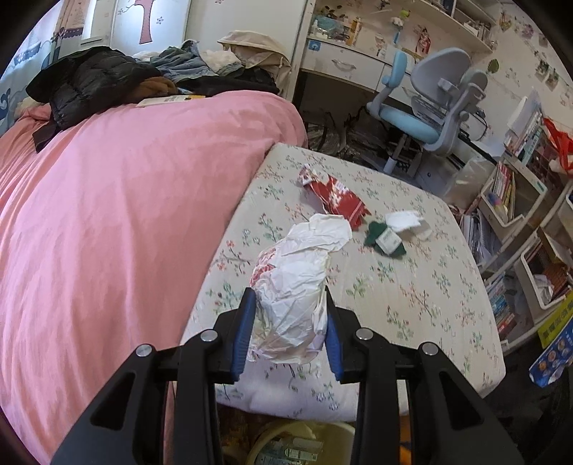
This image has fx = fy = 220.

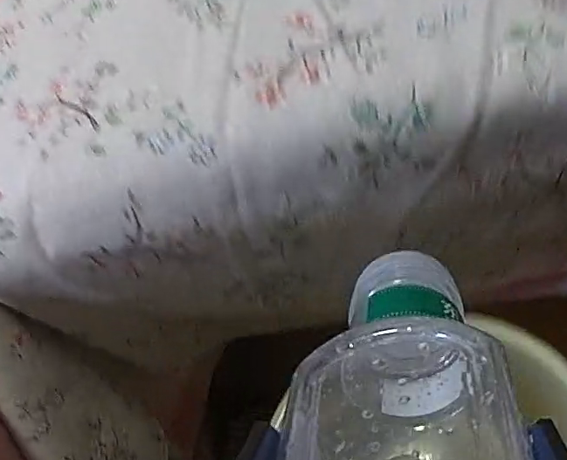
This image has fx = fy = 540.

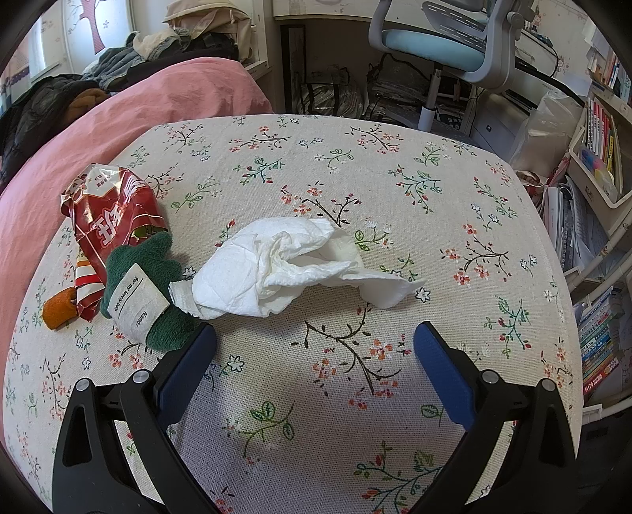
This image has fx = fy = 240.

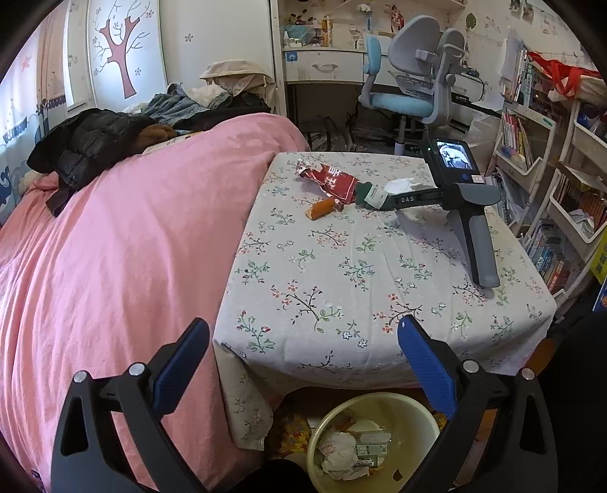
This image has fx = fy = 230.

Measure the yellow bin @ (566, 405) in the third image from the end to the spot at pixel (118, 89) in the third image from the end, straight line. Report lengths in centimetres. 29.7 centimetres
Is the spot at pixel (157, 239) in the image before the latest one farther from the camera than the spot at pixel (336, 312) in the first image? Yes
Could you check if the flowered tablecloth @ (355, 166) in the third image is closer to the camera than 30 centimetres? Yes
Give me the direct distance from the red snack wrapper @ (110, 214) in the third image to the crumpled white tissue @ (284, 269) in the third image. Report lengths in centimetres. 15.6 centimetres
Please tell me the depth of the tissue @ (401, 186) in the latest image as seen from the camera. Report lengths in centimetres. 38.3 centimetres
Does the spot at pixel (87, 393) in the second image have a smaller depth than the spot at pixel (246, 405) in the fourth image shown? No
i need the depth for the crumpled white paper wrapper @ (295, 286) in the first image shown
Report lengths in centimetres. 10.0 centimetres
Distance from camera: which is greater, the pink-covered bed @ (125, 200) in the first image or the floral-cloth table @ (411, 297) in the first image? The floral-cloth table
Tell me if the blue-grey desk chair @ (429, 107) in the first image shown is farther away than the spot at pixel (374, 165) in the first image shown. No
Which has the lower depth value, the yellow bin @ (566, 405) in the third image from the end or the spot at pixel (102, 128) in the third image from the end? The spot at pixel (102, 128) in the third image from the end
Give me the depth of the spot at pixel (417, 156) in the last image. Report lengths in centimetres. 120.3 centimetres
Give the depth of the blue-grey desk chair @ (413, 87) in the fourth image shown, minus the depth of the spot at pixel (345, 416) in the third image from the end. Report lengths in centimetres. 60.6 centimetres
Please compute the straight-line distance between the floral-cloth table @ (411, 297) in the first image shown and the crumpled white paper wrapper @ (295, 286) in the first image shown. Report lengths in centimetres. 24.9 centimetres
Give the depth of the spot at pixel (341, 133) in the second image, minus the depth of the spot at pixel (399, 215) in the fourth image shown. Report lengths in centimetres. -18.6 centimetres
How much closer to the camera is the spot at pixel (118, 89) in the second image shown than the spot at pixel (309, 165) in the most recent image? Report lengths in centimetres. 19.6 centimetres
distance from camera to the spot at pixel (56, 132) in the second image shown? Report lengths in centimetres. 21.2 centimetres
